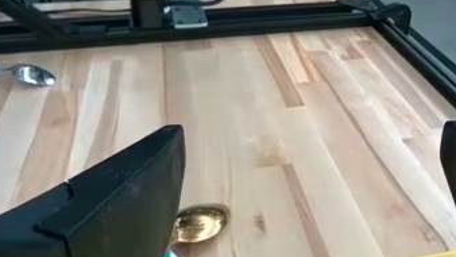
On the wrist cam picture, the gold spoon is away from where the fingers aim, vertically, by 19.8cm down.
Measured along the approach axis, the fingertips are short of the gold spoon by 21.8cm.
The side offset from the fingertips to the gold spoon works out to 8.2cm left.
